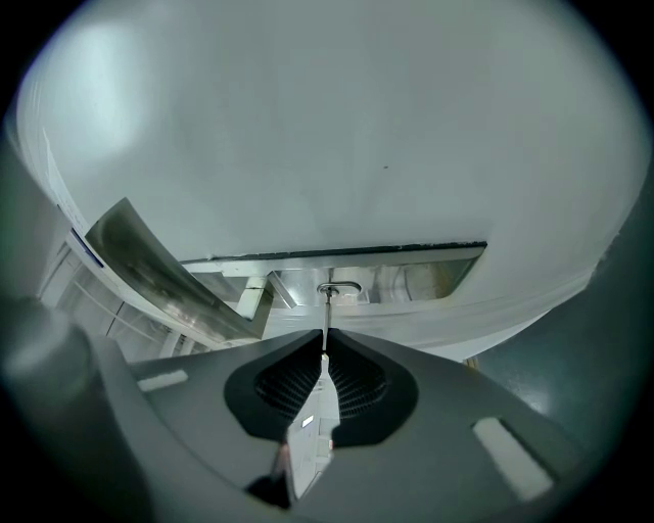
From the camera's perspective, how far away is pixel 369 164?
2.95 inches

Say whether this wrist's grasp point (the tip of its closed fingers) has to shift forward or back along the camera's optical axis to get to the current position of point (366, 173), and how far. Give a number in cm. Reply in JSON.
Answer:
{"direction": "back", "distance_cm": 2.7}

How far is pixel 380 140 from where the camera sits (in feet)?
0.213

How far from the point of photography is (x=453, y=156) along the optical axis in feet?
0.208

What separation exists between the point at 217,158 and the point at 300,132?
0.056 metres

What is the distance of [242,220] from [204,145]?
5.7cm

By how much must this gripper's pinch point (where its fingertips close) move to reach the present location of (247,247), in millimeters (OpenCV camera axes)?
(-64, -63, 21)

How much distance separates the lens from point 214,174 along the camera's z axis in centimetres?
8.1

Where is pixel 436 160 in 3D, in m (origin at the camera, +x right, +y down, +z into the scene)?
(0.061, -0.055, 0.067)

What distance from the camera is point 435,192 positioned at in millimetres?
82

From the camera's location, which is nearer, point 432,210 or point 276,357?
point 276,357

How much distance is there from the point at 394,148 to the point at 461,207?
0.217 ft

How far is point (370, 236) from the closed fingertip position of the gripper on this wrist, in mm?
80

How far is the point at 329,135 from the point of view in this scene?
0.065 m

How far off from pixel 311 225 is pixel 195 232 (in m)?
0.109

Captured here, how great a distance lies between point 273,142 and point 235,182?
37 mm

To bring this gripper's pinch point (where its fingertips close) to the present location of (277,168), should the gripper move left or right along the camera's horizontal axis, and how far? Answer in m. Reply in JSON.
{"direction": "left", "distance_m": 0.022}

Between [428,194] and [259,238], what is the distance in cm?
12.6

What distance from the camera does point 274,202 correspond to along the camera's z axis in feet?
0.310

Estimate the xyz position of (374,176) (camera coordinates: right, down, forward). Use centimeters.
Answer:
(2.6, -4.6, 7.9)

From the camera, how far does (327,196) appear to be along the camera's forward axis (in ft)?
0.296

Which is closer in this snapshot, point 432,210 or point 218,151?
point 218,151

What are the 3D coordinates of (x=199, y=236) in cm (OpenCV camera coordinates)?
(-11.8, -2.0, 11.8)

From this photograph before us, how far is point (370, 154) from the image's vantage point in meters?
0.071

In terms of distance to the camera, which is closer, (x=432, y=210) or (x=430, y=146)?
(x=430, y=146)
